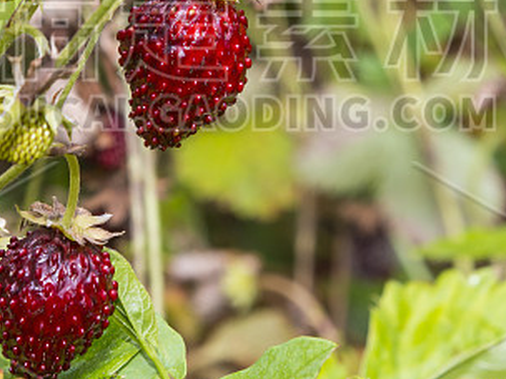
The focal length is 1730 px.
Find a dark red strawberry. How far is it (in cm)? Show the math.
Position in the image: (50, 291)
Edges: (27, 378), (79, 210)
Apparent size = sqrt((79 - 27)**2 + (378 - 210)**2) = 176 px
Physical size ~ 2.0 cm
Depth = focal length * physical size / apparent size = 1730 * 2.0 / 176 = 19.7 cm
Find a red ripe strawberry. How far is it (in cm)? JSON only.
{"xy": [183, 57], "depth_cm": 19.3}
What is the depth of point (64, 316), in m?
0.19
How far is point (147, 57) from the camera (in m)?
0.20
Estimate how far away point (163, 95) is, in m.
0.20
